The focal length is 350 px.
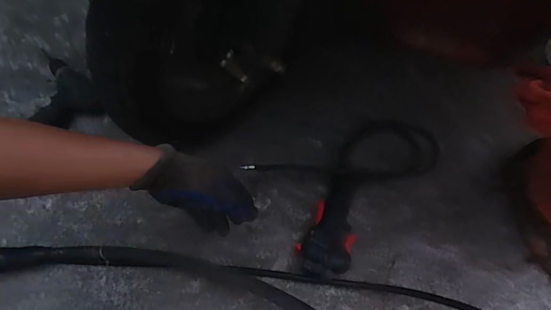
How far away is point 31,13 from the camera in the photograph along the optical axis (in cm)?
106.3

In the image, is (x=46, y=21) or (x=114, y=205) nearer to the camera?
(x=114, y=205)

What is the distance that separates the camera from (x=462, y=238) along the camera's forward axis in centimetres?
60.8

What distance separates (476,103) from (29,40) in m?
1.17

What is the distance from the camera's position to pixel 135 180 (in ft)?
1.26

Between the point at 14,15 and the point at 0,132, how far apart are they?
1.02 metres

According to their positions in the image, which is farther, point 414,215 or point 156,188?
point 414,215

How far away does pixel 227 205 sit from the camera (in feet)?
1.45

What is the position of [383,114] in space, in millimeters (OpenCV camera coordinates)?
(212, -80, 683)

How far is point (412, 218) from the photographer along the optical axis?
2.071 feet

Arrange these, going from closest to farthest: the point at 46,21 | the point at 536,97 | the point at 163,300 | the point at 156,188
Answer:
the point at 536,97
the point at 156,188
the point at 163,300
the point at 46,21

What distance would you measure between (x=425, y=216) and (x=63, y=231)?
681 mm

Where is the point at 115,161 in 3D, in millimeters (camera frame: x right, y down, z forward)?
(-168, 7, 364)

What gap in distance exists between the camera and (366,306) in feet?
1.88

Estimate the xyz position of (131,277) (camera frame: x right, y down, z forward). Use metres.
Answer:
(-0.254, 0.217, 0.615)

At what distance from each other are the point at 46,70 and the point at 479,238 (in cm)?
106.4

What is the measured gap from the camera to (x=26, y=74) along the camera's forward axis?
0.92m

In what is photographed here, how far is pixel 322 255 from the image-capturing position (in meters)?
0.56

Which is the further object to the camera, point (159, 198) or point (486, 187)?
point (486, 187)

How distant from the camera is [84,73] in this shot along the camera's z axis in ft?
2.90

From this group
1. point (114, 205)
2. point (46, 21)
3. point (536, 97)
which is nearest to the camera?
point (536, 97)

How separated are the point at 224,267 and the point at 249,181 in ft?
0.52

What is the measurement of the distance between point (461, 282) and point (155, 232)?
548mm
